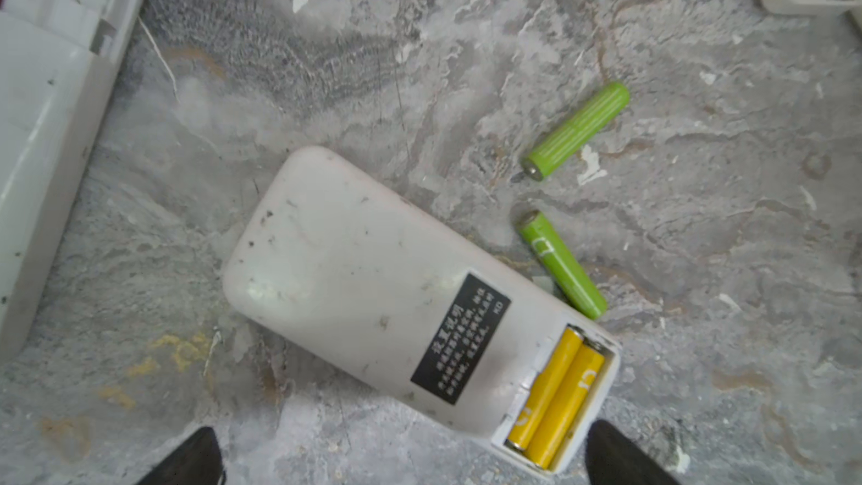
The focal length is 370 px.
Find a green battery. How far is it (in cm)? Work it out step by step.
Position in the image: (564, 142)
Edge pixels: (527, 173), (626, 88)
Apparent span = √((626 − 527)² + (173 − 88)²) = 130 px
Real span ≈ 4.5 cm
Distance = focal length × real span / apparent span = 370 × 4.5 / 130 = 12.8 cm
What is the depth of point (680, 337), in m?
0.152
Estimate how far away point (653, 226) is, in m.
0.147
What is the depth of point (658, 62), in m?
0.143
